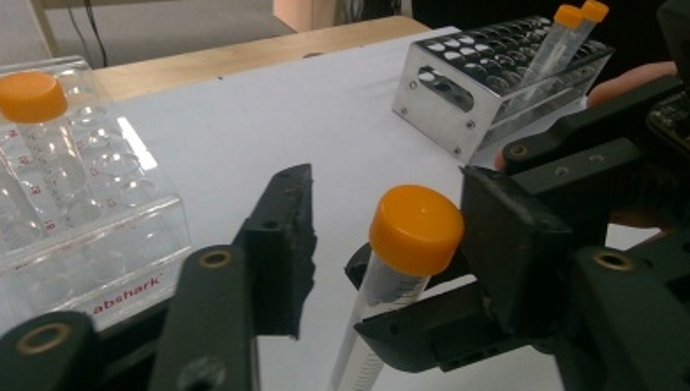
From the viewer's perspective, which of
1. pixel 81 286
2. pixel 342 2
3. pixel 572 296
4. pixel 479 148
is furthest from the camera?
pixel 342 2

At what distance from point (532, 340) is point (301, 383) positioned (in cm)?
13.9

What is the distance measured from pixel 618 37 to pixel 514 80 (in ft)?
2.768

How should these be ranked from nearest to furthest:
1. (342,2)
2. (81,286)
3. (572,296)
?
(572,296), (81,286), (342,2)

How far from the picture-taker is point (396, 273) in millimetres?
92

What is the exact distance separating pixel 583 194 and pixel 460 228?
0.053 meters

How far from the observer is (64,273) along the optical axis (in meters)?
0.176

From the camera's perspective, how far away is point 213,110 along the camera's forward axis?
0.353 meters

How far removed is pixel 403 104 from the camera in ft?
1.255

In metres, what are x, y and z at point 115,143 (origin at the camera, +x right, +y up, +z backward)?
(-0.122, 0.028, -0.203)

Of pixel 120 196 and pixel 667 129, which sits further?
pixel 120 196

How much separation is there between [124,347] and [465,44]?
373 millimetres

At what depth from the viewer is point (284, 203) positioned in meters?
0.084

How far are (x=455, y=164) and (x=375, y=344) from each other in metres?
0.275

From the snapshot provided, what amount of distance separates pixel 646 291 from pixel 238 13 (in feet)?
8.223

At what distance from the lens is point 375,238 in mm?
90

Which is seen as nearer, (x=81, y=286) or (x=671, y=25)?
(x=671, y=25)

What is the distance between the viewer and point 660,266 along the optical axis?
0.276 feet

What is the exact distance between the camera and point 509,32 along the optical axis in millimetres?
408

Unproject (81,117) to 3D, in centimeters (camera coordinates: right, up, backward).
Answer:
(-14.8, 4.4, -21.5)

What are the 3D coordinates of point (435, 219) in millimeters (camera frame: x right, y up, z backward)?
(21, -6, -90)

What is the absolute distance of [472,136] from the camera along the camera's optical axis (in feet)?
1.098

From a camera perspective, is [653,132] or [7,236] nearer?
[653,132]
